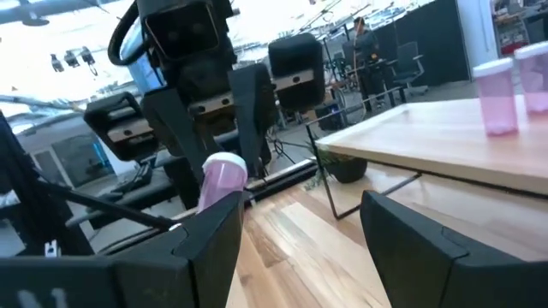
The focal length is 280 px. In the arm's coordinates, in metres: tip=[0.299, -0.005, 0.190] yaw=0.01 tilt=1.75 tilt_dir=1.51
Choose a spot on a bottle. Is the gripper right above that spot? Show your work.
Bottle: at (221, 180)
Spot straight below the gripper: below the image
Offset right in the image ≈ -0.041 m
Offset up in the image ≈ 0.046 m
Image right, in the arm's axes = (cos(yaw), sin(yaw)) = (cos(0.01), sin(0.01)) = (1.000, 0.010)
Image up, in the arm's axes = (-sin(yaw), cos(yaw)) = (-0.010, 1.000)
Move = offset right × image right + offset up × image up = -0.041 × (1.000, 0.010) + 0.046 × (-0.010, 1.000) = (-0.041, 0.046) m
New position = tip + move = (0.299, -0.005) + (-0.041, 0.046) = (0.258, 0.041) m
Length of the move = √((-0.041)² + 0.046²) = 0.062 m
Lined up (within 0.02 m)? 0.062 ≥ 0.02, so no
